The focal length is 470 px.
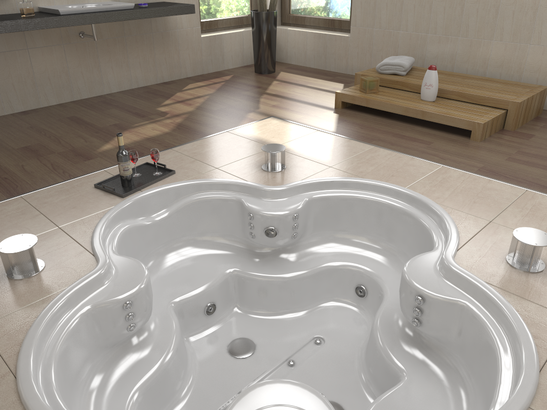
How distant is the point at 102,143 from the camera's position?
3361mm

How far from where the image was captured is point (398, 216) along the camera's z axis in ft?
8.56

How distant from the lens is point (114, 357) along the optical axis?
79.5 inches

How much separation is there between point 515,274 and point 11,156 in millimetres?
3060

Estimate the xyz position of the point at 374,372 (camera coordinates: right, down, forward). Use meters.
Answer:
(0.47, 0.78, 2.20)

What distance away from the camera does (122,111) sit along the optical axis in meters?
4.06

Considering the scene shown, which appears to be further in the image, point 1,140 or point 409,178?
point 1,140

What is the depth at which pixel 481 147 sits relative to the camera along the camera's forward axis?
10.6 feet

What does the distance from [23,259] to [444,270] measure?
5.73 ft

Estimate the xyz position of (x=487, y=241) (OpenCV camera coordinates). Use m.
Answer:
(0.98, 0.17, 2.17)

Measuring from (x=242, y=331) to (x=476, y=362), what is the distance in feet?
3.98

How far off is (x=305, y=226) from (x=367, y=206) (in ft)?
1.21

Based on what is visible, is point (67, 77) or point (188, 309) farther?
point (67, 77)

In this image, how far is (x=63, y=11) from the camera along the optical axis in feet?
12.1

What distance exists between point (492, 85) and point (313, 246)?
222 centimetres

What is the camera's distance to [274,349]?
245 centimetres

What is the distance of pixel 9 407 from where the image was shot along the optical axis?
139cm

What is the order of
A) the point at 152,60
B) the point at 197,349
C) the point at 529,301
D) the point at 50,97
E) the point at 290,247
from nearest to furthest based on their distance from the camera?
the point at 529,301
the point at 197,349
the point at 290,247
the point at 50,97
the point at 152,60

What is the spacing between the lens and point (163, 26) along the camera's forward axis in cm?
479

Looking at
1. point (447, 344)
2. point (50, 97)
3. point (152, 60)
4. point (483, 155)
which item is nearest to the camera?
point (447, 344)

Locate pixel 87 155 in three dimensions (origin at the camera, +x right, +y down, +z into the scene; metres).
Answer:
(-1.25, -0.33, 3.17)

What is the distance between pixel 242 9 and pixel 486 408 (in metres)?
5.16

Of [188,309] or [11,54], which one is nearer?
[188,309]
